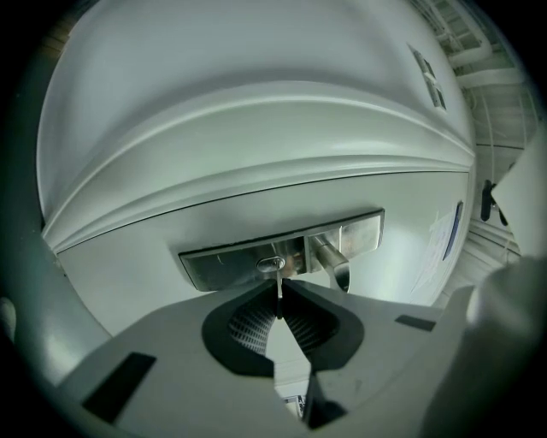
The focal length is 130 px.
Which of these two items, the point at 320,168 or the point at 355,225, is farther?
the point at 355,225

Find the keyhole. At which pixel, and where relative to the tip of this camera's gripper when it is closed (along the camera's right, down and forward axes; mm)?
(271, 264), offset (-13, 12, 62)

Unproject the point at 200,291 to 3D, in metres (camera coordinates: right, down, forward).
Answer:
(-0.124, 0.122, 0.179)

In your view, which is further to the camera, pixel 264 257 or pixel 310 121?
pixel 264 257

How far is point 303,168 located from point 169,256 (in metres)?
0.231

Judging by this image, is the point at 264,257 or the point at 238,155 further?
the point at 264,257

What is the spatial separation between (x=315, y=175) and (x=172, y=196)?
0.185m

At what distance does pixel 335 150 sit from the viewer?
14.2cm

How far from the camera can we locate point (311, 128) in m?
0.125

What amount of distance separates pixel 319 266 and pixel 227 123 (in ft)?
0.718

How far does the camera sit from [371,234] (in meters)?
0.185

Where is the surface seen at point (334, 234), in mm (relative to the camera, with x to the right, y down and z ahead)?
(83, 24, 171)

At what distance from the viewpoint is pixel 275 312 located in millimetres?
93

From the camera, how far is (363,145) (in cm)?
14.2

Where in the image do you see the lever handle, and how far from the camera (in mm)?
(332,264), 138 mm

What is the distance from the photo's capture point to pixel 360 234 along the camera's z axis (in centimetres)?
18.0

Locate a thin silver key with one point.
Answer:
[279, 293]

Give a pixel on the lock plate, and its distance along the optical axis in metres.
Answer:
[282, 249], 0.168 metres

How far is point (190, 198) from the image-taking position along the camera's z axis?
0.143 meters

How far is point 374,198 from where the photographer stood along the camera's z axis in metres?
0.178

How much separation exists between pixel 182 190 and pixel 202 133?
0.236 ft
